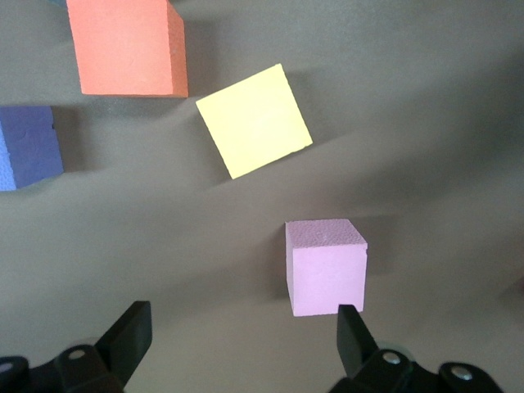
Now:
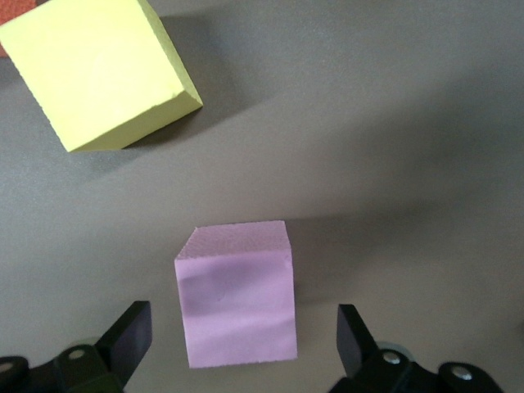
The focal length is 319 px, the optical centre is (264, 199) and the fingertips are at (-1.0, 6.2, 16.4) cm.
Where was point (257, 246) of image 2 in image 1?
[343, 240]
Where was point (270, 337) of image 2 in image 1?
[347, 298]
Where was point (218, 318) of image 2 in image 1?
[315, 285]
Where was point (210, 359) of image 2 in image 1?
[307, 311]
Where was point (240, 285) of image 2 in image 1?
[332, 265]
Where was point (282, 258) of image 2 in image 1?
[361, 249]
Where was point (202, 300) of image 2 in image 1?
[307, 274]
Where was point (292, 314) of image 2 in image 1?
[363, 284]
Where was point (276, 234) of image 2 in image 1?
[350, 231]
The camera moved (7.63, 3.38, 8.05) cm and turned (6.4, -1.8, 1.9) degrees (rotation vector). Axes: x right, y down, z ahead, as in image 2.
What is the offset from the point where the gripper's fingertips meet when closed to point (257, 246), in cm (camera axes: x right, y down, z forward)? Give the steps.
Match in image 1: (343, 240)
Lens distortion: small
Corrected for the turn = (343, 240) rotated by (-6.4, 1.8, -1.9) degrees = (357, 274)
Shift in x = 357 - 257 = 100 px
Pixels from centre = 357 - 264 = 93 px
Depth = (focal length * move right - pixels from centre * move ahead) / shift = (319 * 7.63 - 93 * 8.05) / 100 = (2433.97 - 748.65) / 100 = 1685.32 / 100 = 16.9 cm
Right of the camera = (x - centre x) * depth / focal length = (257 - 264) * 16.9 / 319 = -0.4 cm
Down from the camera = (y - centre y) * depth / focal length = (246 - 199) * 16.9 / 319 = 2.5 cm
From the fingertips = (right, down, depth) - fingertips = (-0.4, 2.5, 16.9) - (-1.0, 6.2, 16.4) = (0.6, -3.7, 0.5) cm
Between the fingers? no
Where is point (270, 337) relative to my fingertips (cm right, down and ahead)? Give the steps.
Match in image 1: (347, 298)
Lens distortion: small
Corrected for the turn = (347, 298) rotated by (-6.4, 1.8, -1.9) degrees = (366, 337)
Shift in x = 366 - 270 = 96 px
Pixels from centre = 366 - 264 = 102 px
Depth = (focal length * move right - pixels from centre * move ahead) / shift = (319 * 7.63 - 102 * 8.05) / 96 = (2433.97 - 821.1) / 96 = 1612.87 / 96 = 16.8 cm
Right of the camera = (x - centre x) * depth / focal length = (270 - 264) * 16.8 / 319 = 0.3 cm
Down from the camera = (y - centre y) * depth / focal length = (337 - 199) * 16.8 / 319 = 7.3 cm
From the fingertips = (right, down, depth) - fingertips = (0.3, 7.3, 16.8) - (-1.0, 6.2, 16.4) = (1.3, 1.1, 0.4) cm
Between the fingers? maybe
